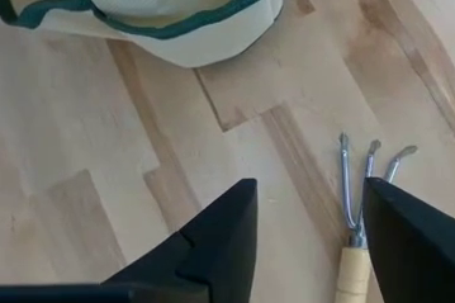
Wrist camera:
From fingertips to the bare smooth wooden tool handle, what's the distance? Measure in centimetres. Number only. 13.5
